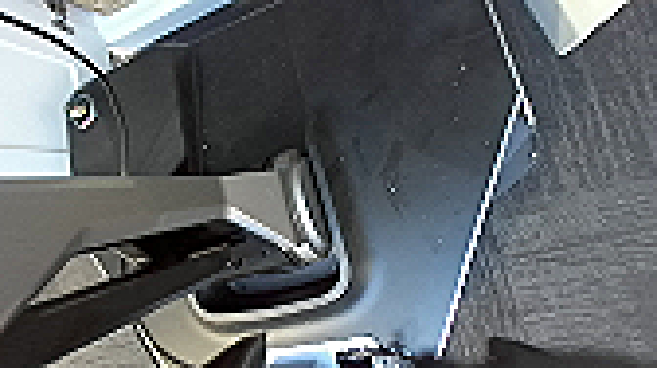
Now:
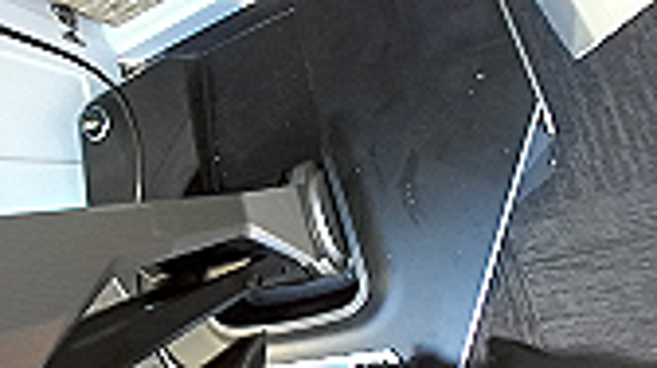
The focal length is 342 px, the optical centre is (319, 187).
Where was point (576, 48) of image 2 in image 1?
[561, 44]
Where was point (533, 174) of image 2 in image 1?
[514, 164]
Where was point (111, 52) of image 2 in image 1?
[100, 41]
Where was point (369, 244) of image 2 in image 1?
[350, 231]
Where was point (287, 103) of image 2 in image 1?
[274, 93]
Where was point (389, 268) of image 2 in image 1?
[369, 256]
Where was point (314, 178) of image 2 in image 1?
[298, 165]
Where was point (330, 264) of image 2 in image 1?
[310, 249]
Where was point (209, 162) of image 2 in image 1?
[196, 150]
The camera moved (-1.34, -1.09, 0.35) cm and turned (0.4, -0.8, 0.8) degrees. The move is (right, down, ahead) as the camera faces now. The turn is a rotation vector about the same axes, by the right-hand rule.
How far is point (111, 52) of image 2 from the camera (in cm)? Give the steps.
Match in image 1: (100, 41)
Lens distortion: small
Corrected for the turn = (100, 41) rotated by (-0.4, 0.8, -0.8) degrees = (105, 48)
Parallax in x = 105 − 111 = -6 px, too small to triangulate
Depth ≈ 78.2 cm
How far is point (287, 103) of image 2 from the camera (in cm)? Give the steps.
Match in image 1: (274, 93)
Lens distortion: small
Corrected for the turn = (274, 93) rotated by (-0.4, 0.8, -0.8) degrees = (278, 96)
Parallax in x = 278 − 287 = -9 px, too small to triangulate
Depth ≈ 48.4 cm
